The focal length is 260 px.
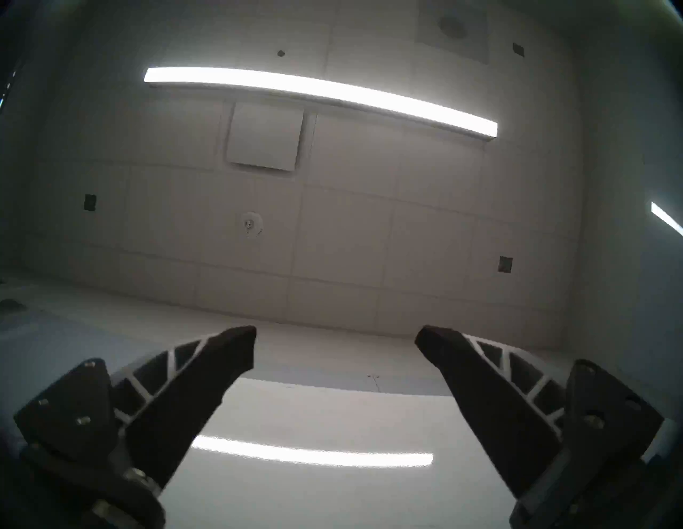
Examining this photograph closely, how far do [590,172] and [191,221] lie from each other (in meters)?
2.945

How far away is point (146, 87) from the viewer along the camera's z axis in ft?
4.838

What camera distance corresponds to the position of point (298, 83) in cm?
135.7

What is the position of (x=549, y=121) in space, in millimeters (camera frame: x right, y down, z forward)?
(1569, -1053, 1636)

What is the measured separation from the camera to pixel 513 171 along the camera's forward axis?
65.12 inches

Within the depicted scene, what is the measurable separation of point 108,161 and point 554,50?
3578 mm

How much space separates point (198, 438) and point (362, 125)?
1.691 meters

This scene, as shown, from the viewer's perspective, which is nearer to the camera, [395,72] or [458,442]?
[458,442]

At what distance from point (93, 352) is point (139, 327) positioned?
0.333 m

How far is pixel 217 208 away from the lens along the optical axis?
1591mm

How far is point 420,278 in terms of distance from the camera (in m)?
1.683

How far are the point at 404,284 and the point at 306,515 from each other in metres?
1.525

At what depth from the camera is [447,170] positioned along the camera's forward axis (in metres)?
1.624

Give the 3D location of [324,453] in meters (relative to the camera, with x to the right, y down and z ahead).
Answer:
(-0.021, 0.269, 0.339)

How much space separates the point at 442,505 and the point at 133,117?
2360mm

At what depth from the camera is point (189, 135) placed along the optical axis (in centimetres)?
153.0

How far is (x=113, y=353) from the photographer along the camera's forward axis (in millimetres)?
963

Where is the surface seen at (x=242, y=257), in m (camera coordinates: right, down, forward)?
(-0.620, -0.031, 1.628)

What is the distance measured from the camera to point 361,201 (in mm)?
1616

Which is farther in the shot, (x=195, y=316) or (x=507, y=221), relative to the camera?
(x=507, y=221)

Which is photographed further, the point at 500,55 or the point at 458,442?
the point at 500,55
